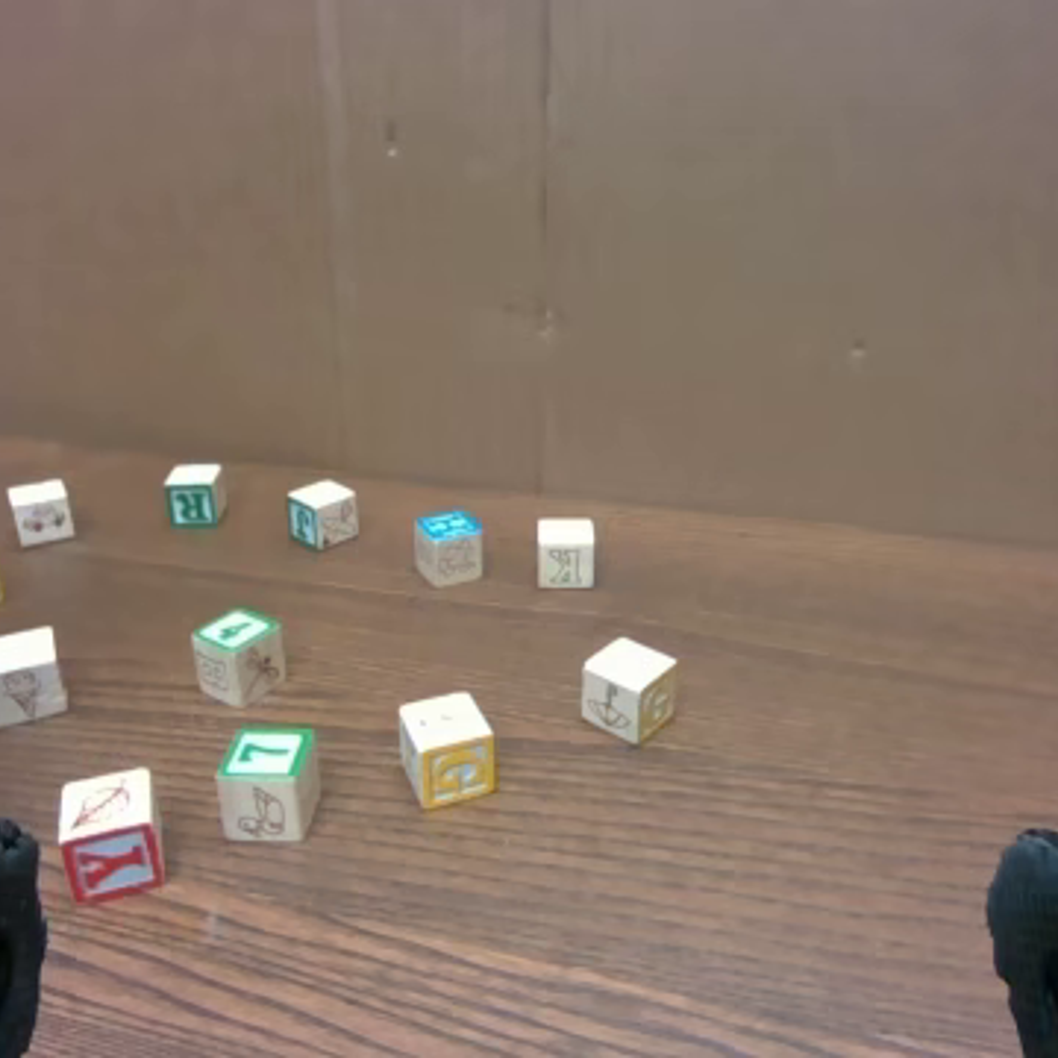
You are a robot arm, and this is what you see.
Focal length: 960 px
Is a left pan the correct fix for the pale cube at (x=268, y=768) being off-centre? yes
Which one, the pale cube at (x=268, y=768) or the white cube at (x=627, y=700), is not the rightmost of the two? the pale cube
